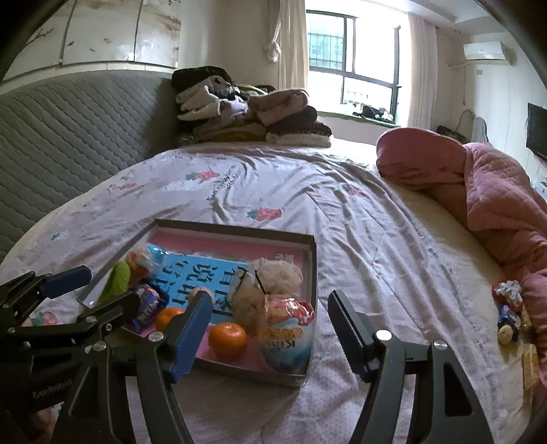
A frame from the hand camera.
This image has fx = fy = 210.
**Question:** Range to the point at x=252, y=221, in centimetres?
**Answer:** 42.3 cm.

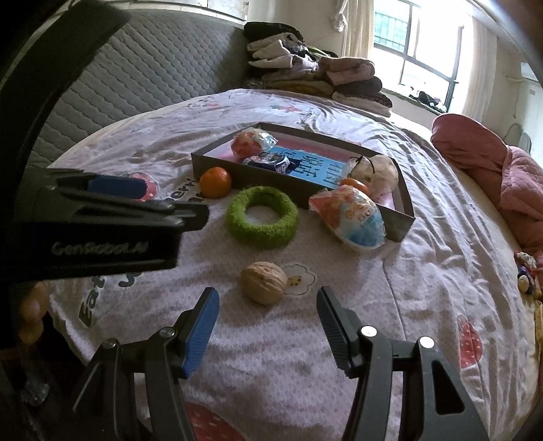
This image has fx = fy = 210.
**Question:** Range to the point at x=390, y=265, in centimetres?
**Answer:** 18.5 cm.

